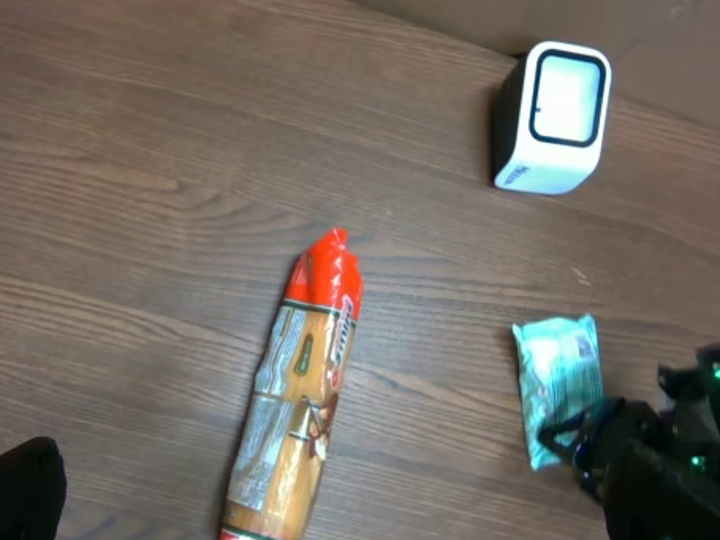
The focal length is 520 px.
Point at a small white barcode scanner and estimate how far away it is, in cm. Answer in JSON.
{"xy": [551, 103], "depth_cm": 47.5}
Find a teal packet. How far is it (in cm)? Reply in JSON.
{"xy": [557, 341], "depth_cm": 47.9}
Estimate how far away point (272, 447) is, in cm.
38.5
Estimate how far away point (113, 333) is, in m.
0.427
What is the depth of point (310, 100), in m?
0.511
